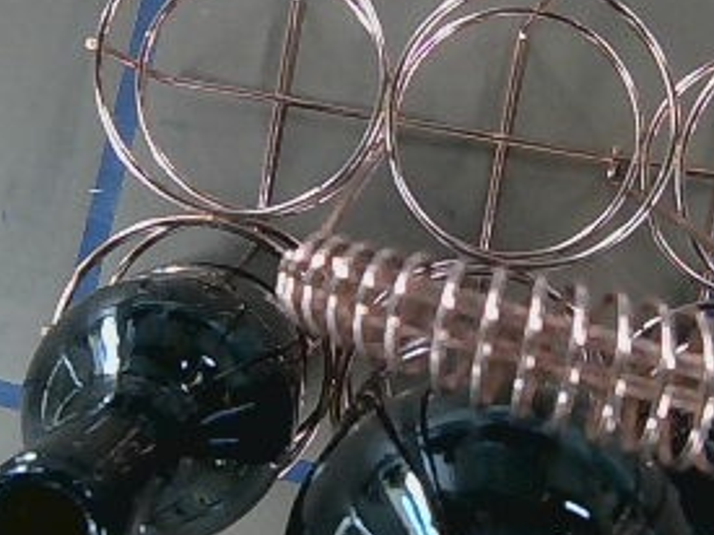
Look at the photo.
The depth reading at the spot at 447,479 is 18.6 centimetres.
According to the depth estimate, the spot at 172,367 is 29.8 centimetres from the camera.
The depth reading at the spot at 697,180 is 45.5 centimetres.
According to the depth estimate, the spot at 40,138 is 47.3 centimetres from the camera.
